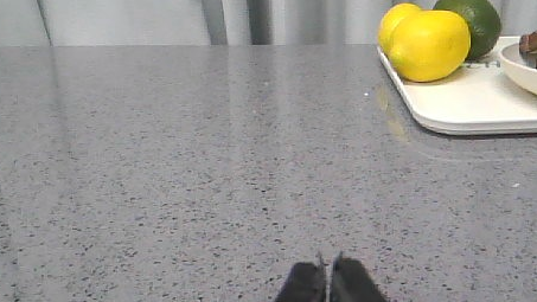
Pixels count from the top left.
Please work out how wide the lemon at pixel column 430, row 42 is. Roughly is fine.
8 cm
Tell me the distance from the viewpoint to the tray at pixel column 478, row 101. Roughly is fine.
48 cm
